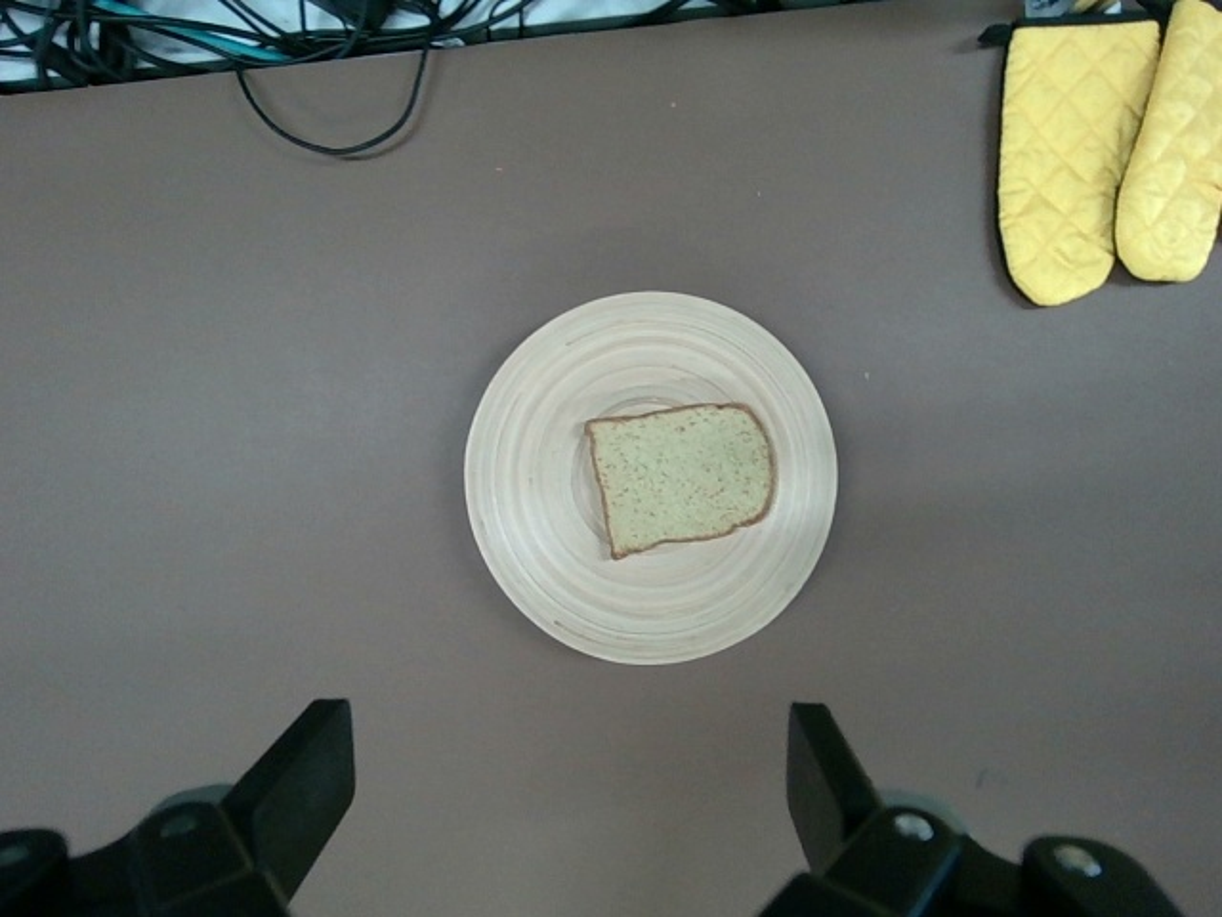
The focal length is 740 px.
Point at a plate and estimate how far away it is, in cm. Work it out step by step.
Position in the image: (625, 354)
Edge pixels: (651, 293), (651, 663)
Size in pixels = 663 - 293 = 370 px
Actual size ≈ 30.3 cm
Depth = focal length * actual size / size in pixels = 740 * 30.3 / 370 = 60.6 cm
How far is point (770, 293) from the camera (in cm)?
63.4
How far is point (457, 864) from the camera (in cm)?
65.2
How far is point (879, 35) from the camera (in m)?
0.619
